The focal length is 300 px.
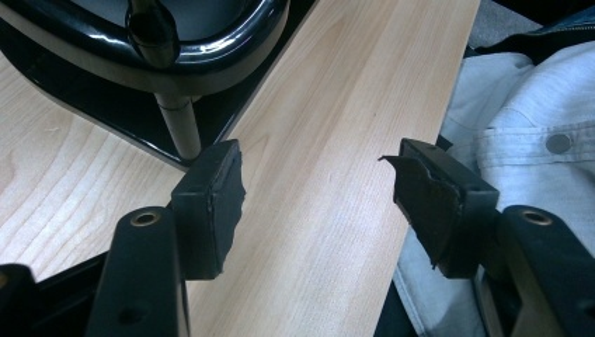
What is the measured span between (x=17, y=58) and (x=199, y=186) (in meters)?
0.220

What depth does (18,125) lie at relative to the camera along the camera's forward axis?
199mm

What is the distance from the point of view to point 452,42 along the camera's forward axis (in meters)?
0.304

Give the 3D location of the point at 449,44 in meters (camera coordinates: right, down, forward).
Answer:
(0.154, -0.124, 0.303)

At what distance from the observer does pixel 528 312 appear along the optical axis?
0.052 m

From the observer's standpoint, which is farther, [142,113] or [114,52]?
[142,113]

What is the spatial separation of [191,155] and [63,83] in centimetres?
10.4

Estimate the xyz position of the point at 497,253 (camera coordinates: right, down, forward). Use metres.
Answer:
(0.045, 0.019, 0.068)

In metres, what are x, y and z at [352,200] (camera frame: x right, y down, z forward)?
(0.042, 0.024, 0.224)

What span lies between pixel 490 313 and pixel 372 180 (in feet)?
0.561

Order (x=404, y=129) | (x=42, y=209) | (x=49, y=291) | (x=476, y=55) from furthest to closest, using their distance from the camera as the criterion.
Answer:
(x=476, y=55)
(x=404, y=129)
(x=42, y=209)
(x=49, y=291)

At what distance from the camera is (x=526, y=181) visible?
24.0 centimetres

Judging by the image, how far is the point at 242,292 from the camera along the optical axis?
18.9 centimetres

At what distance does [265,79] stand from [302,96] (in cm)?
3.2

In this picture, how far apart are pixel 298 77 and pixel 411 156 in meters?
0.178

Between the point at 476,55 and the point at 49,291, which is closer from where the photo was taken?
the point at 49,291

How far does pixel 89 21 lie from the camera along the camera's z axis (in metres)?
0.102

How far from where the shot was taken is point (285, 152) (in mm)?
228

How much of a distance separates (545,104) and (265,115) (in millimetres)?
237

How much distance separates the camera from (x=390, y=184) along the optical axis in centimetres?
23.5

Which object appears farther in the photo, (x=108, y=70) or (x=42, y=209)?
(x=42, y=209)

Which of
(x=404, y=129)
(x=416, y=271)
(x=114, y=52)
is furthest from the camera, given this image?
(x=416, y=271)

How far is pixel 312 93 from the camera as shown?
25.1 centimetres
